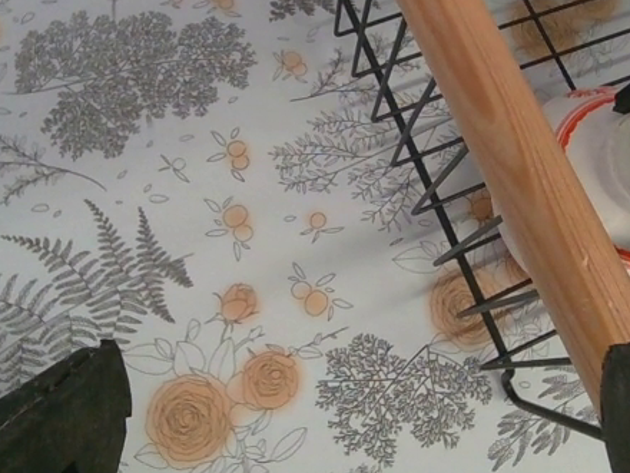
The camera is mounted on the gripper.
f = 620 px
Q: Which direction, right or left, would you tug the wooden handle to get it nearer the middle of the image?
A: Left.
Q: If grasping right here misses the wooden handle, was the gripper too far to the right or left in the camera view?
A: Left.
